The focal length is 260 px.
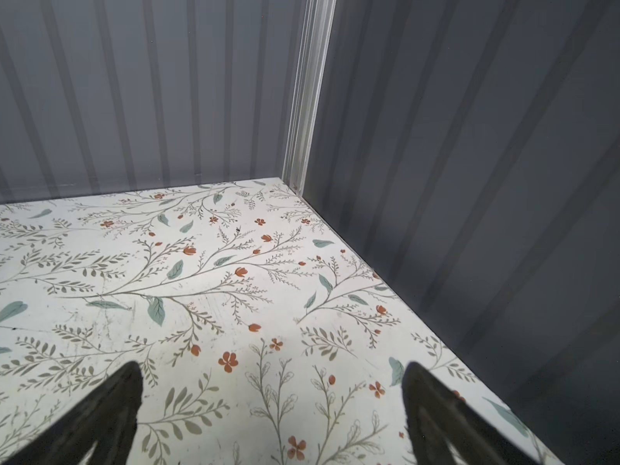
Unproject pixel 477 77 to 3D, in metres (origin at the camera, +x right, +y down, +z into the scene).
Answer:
(0.156, -0.139, 0.270)

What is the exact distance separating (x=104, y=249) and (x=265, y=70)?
365mm

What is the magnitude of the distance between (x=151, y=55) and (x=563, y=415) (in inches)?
23.49

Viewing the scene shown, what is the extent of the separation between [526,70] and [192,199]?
1.364 ft

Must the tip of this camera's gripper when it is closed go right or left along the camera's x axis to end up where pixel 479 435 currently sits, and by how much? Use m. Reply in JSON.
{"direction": "right", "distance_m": 0.056}

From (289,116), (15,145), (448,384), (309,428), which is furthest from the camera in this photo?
(289,116)

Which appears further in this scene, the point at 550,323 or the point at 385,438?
the point at 550,323

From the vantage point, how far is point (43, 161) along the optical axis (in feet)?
1.104

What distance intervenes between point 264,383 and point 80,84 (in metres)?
0.434

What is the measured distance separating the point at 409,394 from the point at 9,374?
278 mm

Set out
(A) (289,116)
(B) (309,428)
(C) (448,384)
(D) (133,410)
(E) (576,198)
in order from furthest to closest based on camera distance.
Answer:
(A) (289,116) > (C) (448,384) > (E) (576,198) > (B) (309,428) > (D) (133,410)

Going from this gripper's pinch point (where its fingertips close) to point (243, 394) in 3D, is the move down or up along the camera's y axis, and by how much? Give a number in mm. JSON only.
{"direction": "down", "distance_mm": 72}

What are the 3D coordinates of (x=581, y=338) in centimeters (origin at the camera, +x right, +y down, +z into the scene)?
(21.2, 7.8, 24.3)

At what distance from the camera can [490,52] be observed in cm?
25.8

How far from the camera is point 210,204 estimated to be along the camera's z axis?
0.406 metres

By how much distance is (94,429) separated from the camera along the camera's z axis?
0.196 ft

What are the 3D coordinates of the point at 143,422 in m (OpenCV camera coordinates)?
(-0.120, 0.127, 0.174)

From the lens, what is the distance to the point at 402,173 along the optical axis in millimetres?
357

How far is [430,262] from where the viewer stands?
13.60 inches

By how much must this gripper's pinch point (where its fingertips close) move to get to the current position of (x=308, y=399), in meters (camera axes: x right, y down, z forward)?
(0.011, 0.078, 0.121)

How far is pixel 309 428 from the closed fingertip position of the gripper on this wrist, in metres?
0.138

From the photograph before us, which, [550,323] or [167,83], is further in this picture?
[167,83]

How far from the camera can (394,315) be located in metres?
0.307

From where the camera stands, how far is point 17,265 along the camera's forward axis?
0.241 metres

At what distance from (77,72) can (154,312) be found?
333 mm

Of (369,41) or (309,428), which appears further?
(369,41)

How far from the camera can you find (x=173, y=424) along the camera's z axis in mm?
177
